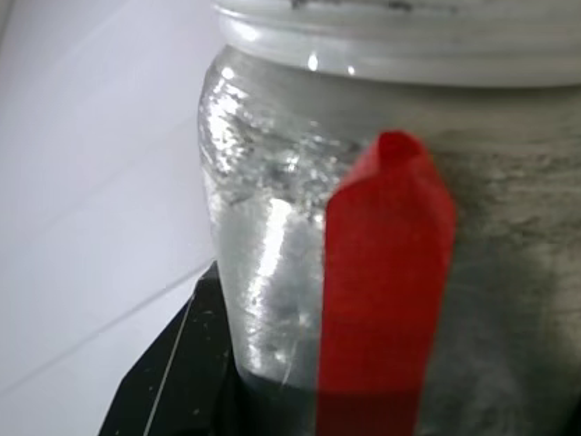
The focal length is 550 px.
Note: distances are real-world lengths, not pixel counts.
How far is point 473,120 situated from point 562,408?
3.5 cm

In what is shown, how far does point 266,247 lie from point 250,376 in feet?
0.053

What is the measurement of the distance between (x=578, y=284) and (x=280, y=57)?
38mm

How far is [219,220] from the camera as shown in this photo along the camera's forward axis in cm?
6.1

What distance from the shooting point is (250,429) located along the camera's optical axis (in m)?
0.067

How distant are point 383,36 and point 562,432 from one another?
50 millimetres

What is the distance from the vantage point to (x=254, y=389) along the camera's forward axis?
62 mm

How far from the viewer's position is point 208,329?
0.228 feet

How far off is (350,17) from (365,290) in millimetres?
26

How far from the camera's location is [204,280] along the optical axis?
0.262ft

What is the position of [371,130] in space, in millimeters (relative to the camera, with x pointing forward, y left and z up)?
(52, -8, 8)

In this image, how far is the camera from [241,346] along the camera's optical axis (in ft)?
0.204

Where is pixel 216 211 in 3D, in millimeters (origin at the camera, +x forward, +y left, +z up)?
(61, 8, 1)

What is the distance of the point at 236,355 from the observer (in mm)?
64

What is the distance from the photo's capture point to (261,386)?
6.1 cm

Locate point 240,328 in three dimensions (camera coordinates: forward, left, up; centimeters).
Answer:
(6.1, 0.5, -1.2)

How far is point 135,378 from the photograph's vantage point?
0.066 metres
